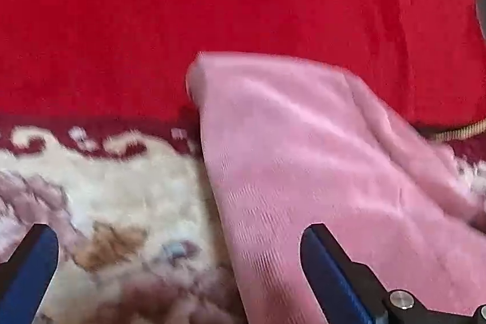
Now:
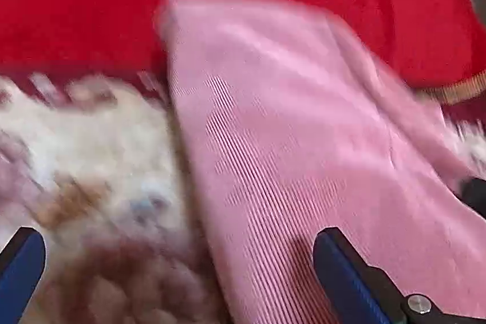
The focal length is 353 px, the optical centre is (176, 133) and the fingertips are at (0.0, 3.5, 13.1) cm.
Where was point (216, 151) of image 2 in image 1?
[241, 197]
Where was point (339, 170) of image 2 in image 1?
[351, 215]
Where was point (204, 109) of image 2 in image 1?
[230, 159]
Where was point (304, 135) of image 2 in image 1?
[321, 184]
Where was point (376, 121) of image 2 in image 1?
[387, 170]
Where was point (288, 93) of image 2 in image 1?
[307, 144]
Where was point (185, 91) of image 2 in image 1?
[213, 143]
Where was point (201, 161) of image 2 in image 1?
[227, 206]
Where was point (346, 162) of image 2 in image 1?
[358, 208]
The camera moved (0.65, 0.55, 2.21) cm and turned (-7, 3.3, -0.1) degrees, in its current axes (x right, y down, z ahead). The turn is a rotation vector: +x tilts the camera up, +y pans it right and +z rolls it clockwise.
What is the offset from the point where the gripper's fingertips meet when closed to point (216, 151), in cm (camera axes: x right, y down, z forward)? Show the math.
Match in image 1: (241, 197)
Lens distortion: small
Corrected for the turn = (241, 197) rotated by (7, -3.3, 0.1) degrees = (219, 153)
Disparity in x = 219 - 216 = 3 px, too small to triangulate
Depth by eye ≈ 18.4 cm
Right of the camera = (x - centre x) · depth / focal length = (216 - 176) · 18.4 / 353 = 2.1 cm
Down from the camera = (y - centre y) · depth / focal length = (151 - 133) · 18.4 / 353 = 0.9 cm
From the fingertips = (right, down, depth) - fingertips = (2.1, 0.9, 18.4) - (0.0, 3.5, 13.1) = (2.1, -2.6, 5.3) cm
Would the fingertips close on that exact spot? no
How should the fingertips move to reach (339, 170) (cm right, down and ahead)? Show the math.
Match in image 1: (351, 215)
Lens distortion: too large to triangulate
Depth by eye ≈ 15.8 cm
Right of the camera ≈ 7.9 cm
Down from the camera ≈ 1.8 cm
From the fingertips = (right, down, depth) - fingertips = (7.9, 1.8, 15.8) - (0.0, 3.5, 13.1) = (7.9, -1.7, 2.7) cm
Would the fingertips close on that exact spot? no
